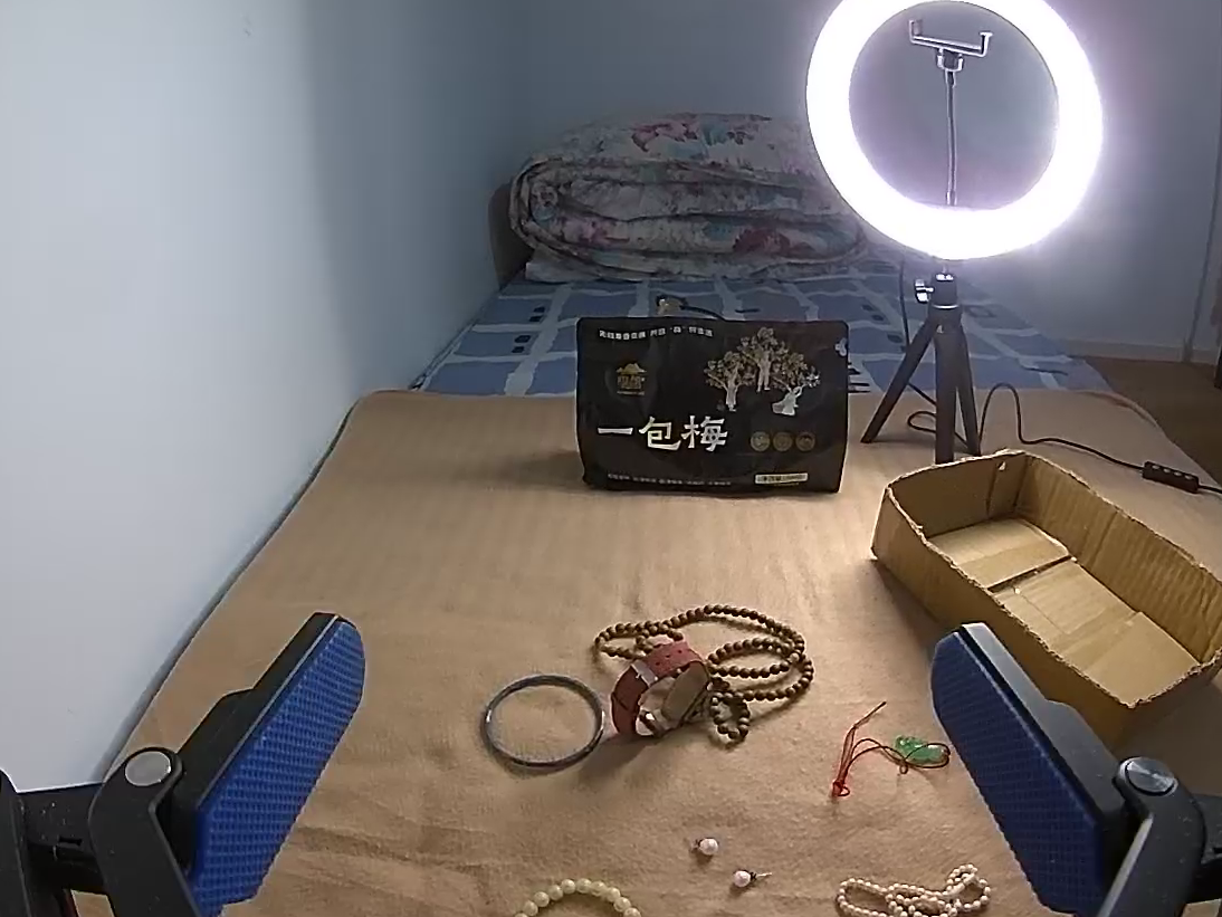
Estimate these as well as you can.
Can I get the width of the black bag?
(A) 146 mm
(B) 256 mm
(A) 146 mm
I'd like to know the distance between the tan blanket at (448,523) and the black bag at (684,402).
(A) 491 mm
(B) 225 mm
(C) 1070 mm
(D) 103 mm
(B) 225 mm
The black bag — how long is it?
(A) 1716 mm
(B) 883 mm
(C) 455 mm
(D) 234 mm
(D) 234 mm
